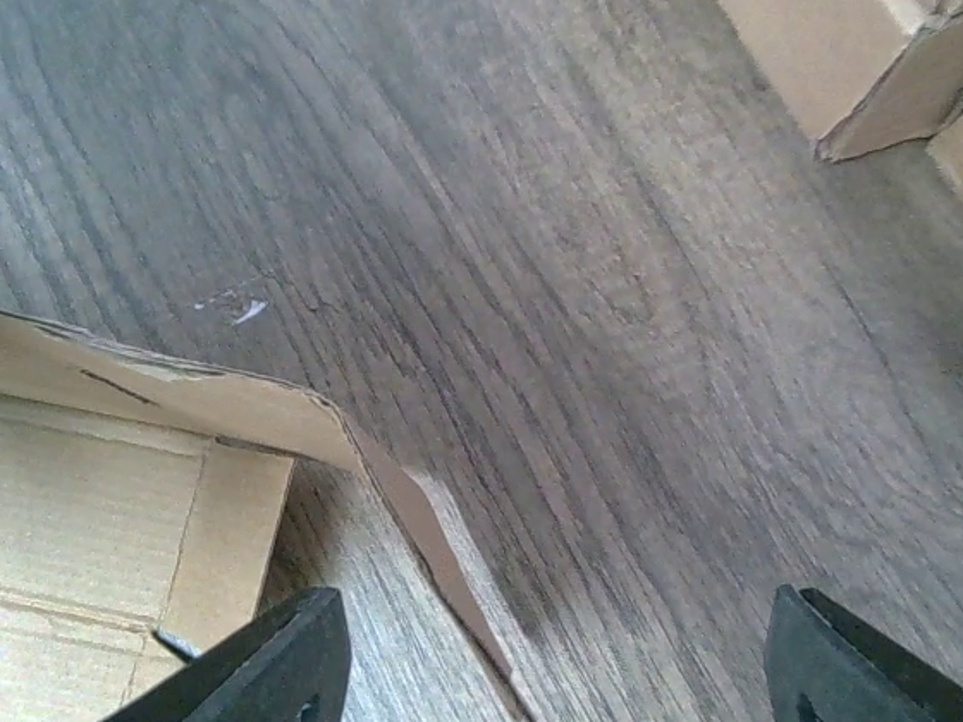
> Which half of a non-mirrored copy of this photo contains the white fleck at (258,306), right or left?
Left
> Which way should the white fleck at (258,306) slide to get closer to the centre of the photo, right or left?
Right
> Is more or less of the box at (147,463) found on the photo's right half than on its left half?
Less
